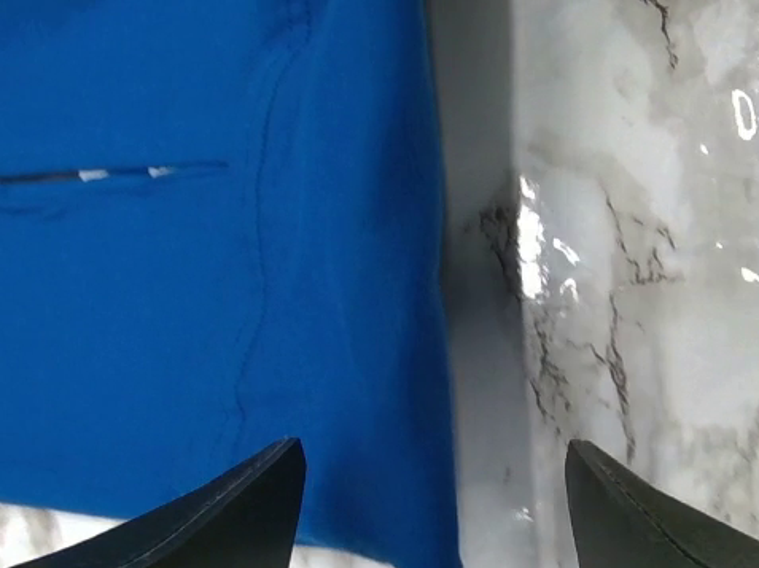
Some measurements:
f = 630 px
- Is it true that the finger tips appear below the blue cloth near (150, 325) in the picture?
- Yes.
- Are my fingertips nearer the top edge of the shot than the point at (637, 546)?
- Yes.
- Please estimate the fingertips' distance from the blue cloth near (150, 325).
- 0.131m.
